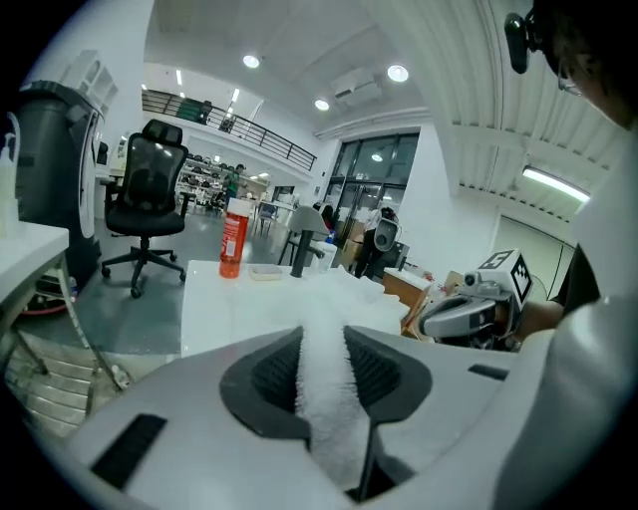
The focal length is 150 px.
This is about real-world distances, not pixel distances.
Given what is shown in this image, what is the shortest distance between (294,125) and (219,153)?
3.332 m

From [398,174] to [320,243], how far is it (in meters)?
4.907

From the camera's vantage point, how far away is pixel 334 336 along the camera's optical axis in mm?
307

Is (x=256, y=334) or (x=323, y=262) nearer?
(x=256, y=334)

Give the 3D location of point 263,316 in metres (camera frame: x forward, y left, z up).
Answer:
(0.304, 0.126, -0.141)

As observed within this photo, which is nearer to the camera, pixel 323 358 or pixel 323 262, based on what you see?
pixel 323 358

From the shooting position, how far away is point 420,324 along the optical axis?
0.520 ft

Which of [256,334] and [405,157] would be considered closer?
[256,334]

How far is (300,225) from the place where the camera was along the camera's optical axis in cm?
141.6

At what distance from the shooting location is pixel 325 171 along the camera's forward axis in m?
5.947

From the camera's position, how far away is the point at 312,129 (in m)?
5.853

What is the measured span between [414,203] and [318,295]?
4098mm

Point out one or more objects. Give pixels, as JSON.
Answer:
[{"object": "white towel", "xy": [325, 397]}]

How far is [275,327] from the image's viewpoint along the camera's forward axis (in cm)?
28.3

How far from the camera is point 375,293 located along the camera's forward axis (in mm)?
613

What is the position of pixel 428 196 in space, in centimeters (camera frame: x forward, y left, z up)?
(318.6, -269.0, 140.0)

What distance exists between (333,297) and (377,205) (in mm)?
4784

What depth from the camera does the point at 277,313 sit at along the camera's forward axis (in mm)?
331
